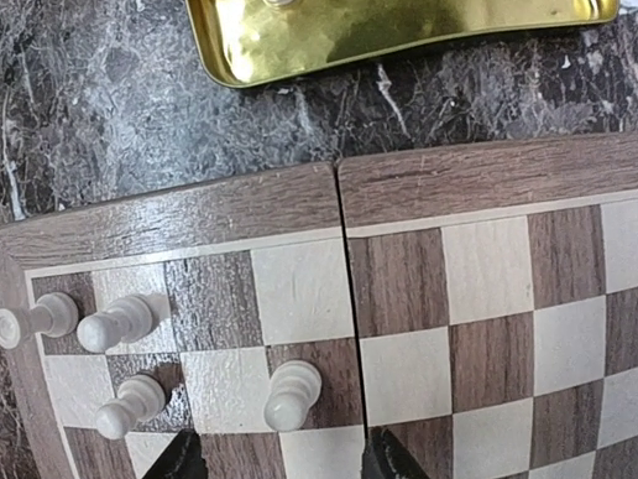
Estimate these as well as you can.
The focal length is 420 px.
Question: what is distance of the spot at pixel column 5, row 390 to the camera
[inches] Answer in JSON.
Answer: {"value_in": 6.5}

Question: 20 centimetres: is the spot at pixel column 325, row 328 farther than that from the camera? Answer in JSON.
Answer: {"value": false}

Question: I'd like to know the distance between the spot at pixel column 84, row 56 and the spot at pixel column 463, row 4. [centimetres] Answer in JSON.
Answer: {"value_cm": 16.2}

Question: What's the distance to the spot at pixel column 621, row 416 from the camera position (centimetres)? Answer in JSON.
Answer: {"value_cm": 12.4}

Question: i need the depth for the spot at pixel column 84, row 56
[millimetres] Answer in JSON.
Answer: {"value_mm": 156}

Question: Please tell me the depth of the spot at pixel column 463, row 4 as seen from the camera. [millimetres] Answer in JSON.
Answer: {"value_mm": 144}

